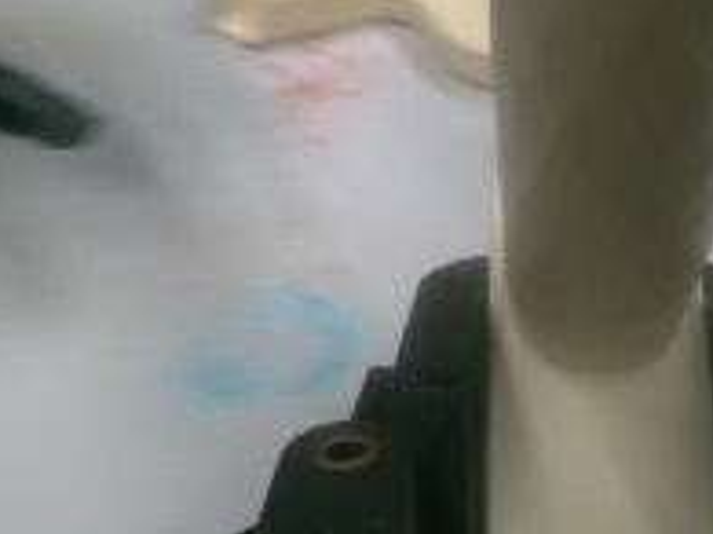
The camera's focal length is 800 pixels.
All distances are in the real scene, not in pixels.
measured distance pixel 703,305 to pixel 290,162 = 24.2 cm.
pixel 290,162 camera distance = 32.2 cm.
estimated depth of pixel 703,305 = 9.3 cm.
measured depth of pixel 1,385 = 26.3 cm.
